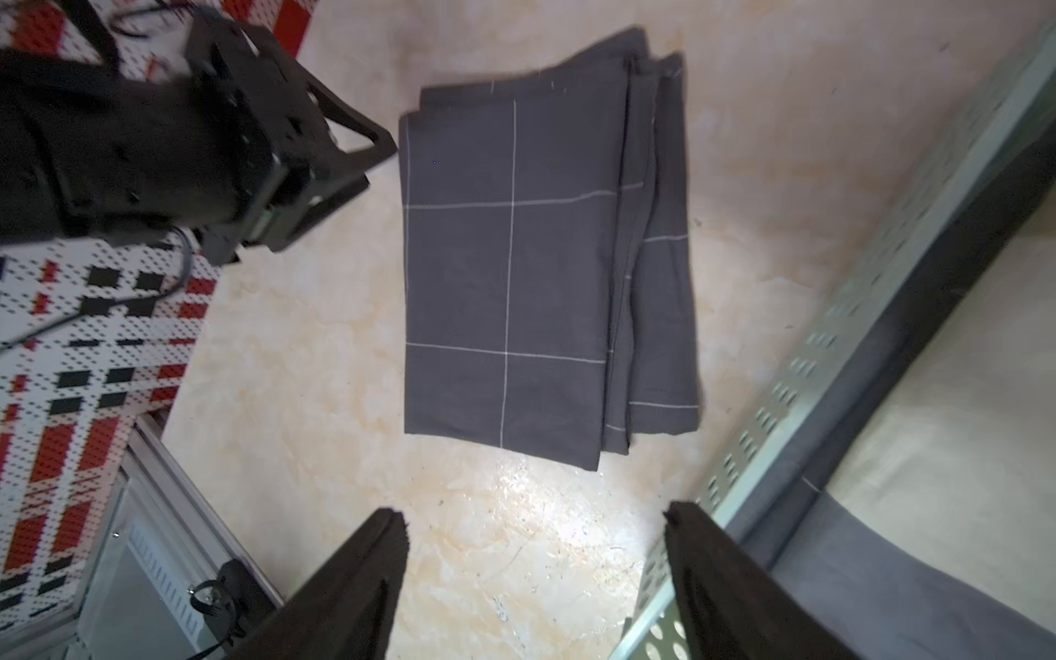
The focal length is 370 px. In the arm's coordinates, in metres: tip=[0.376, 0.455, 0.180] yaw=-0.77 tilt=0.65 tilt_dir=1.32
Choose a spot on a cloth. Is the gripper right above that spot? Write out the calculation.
Cloth: pixel (551, 335)
Where the gripper would land: (612, 436)
Offset right in the image ≈ -0.037 m
Offset up in the image ≈ 0.059 m
Image right, in the arm's axes = (cos(yaw), sin(yaw)) = (cos(-0.77), sin(-0.77)) = (0.718, -0.696)
Image up, in the arm's axes = (-sin(yaw), cos(yaw)) = (0.696, 0.718)
Move = offset right * image right + offset up * image up = -0.037 * (0.718, -0.696) + 0.059 * (0.696, 0.718) = (0.014, 0.068) m
Goal = tip + move = (0.376, 0.455) + (0.014, 0.068) = (0.390, 0.523) m
Length of the move = sqrt(0.014^2 + 0.068^2) = 0.069 m
Lined up (within 0.02 m)? 0.069 >= 0.02, so no
